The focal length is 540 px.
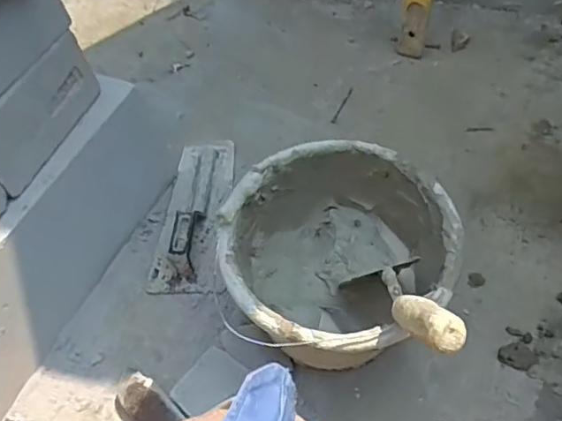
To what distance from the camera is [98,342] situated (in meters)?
0.779

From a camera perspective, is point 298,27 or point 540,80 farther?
point 298,27

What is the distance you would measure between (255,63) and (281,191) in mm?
440

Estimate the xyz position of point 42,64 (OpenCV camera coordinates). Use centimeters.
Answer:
(-27.4, -16.8, 68.6)

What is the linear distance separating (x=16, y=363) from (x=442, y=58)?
2.873 feet

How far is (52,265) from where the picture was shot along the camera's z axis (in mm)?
763

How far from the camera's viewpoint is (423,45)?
104.4 centimetres

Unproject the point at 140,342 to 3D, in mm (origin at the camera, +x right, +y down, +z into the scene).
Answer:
(-195, 187, 775)

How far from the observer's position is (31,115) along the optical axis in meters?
0.686

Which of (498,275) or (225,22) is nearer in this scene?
(498,275)

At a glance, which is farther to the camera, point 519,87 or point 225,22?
point 225,22

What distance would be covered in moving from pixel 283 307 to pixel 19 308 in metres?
0.329

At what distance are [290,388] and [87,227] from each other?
0.616 m

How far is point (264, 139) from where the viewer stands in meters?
0.968

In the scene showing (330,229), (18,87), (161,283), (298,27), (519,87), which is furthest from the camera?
(298,27)

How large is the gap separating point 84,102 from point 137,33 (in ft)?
1.507

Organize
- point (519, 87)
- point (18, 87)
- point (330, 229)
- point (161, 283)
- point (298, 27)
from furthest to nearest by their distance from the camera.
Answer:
point (298, 27)
point (519, 87)
point (161, 283)
point (330, 229)
point (18, 87)

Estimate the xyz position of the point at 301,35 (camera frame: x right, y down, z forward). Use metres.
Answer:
(0.046, -0.350, 1.120)

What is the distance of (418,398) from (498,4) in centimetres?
81.2

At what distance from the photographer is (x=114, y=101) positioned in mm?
792

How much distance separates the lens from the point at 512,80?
3.230 feet

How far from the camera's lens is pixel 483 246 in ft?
2.652

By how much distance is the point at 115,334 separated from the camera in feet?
2.586
